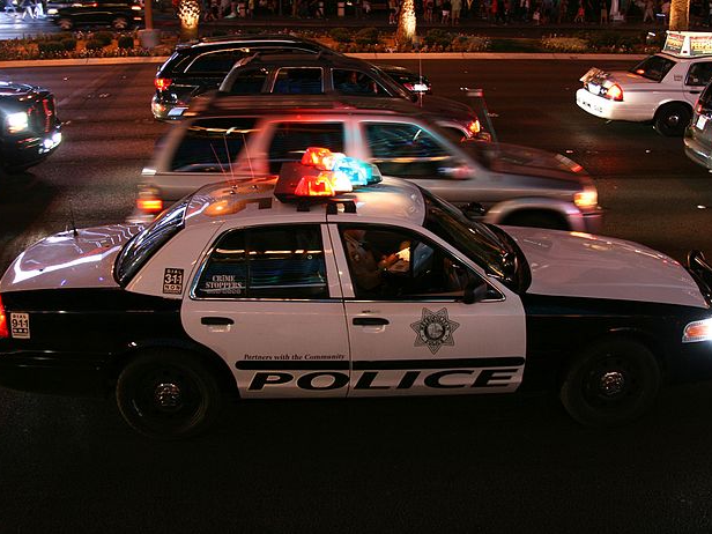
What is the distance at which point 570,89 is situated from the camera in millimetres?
21384

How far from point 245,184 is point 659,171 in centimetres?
884

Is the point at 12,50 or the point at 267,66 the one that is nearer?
the point at 267,66

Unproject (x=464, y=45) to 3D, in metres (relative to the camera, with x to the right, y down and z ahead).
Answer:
(3.47, -7.12, 28.81)

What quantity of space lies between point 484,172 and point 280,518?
14.8 ft

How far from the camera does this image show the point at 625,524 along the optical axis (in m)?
4.99

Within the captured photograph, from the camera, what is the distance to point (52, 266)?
243 inches

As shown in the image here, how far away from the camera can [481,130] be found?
43.5 feet

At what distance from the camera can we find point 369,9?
41749mm

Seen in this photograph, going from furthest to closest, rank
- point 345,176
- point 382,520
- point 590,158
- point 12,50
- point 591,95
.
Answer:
point 12,50 > point 591,95 > point 590,158 > point 345,176 > point 382,520

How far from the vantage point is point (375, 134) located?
28.0 ft

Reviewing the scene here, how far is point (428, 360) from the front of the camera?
18.5ft

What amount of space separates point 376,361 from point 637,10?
43.9 m

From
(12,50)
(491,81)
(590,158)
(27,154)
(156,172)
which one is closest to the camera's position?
(156,172)

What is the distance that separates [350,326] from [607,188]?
7.84 m

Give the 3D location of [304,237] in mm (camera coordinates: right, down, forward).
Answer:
(-323, -185, 5629)

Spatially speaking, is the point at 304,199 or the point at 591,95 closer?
the point at 304,199

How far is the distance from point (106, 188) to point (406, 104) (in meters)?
5.05

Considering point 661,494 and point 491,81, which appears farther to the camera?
point 491,81

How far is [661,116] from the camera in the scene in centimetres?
1632

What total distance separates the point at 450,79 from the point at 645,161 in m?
9.18

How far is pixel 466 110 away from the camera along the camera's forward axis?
13.4 m

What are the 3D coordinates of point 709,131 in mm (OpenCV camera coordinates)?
(4960, -1908, 12580)
